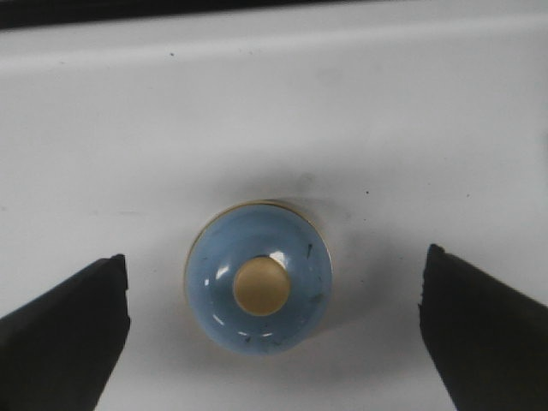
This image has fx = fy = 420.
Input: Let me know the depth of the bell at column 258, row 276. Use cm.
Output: Looks like 15.2 centimeters.
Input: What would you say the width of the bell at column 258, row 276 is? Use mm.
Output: About 56 millimeters.
